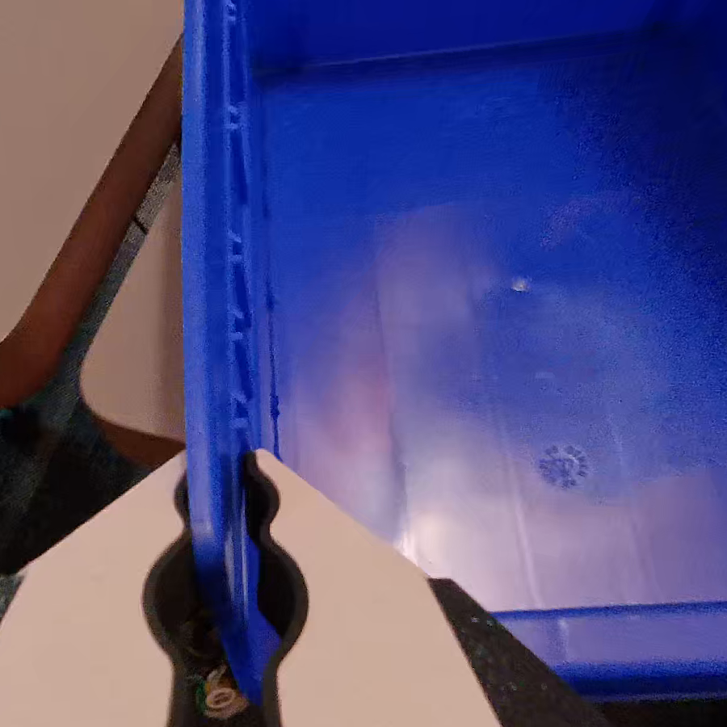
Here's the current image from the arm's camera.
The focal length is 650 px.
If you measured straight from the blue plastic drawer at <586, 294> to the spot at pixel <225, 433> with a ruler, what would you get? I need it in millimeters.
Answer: 181
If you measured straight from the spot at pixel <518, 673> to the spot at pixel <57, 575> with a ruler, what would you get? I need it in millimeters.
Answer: 65
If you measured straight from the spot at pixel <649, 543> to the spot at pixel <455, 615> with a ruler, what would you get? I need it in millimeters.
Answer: 152
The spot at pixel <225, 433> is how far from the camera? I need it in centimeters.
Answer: 13.0
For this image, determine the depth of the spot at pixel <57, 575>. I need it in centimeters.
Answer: 8.4
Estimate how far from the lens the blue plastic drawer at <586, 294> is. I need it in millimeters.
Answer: 274
